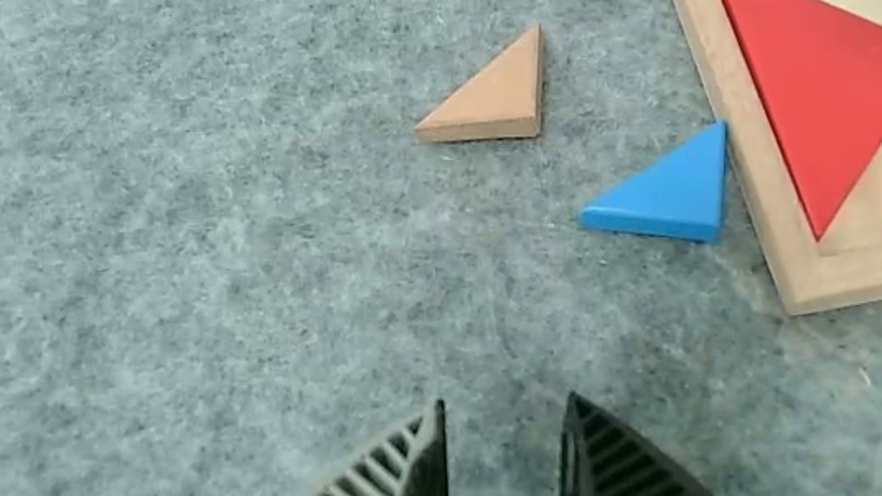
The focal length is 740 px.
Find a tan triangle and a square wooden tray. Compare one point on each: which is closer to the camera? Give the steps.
Tan triangle: at (492, 98), depth ≈ 20.5 cm
Square wooden tray: at (872, 264), depth ≈ 17.8 cm
Comparison: 17.8 < 20.5
Closer to the camera: square wooden tray
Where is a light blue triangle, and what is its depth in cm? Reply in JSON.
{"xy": [670, 191], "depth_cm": 18.8}
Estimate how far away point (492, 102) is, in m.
0.204
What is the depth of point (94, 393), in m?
0.187
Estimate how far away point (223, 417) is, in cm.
18.1
